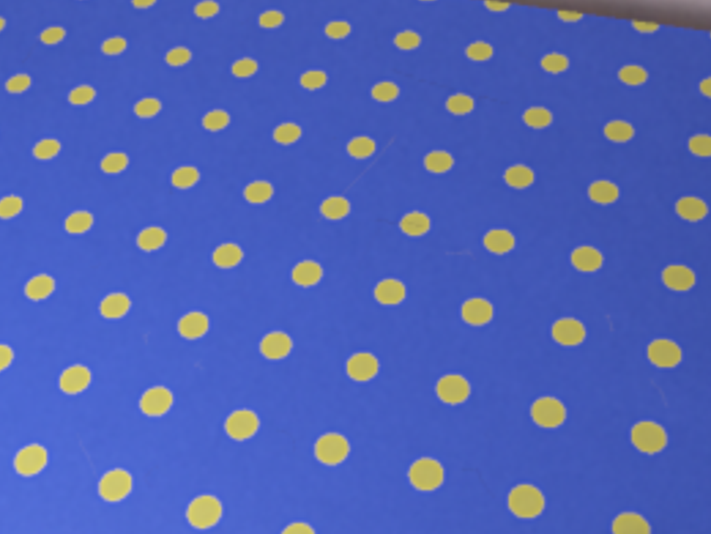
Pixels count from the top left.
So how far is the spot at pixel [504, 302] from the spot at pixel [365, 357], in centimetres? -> 7.0 centimetres.
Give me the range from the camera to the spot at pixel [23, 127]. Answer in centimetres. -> 57.7 centimetres.
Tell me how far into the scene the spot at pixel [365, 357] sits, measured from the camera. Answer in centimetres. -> 47.0 centimetres.
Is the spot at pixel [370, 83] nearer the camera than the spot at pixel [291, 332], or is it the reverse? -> The spot at pixel [291, 332].
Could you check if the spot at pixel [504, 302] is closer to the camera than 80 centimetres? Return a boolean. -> True
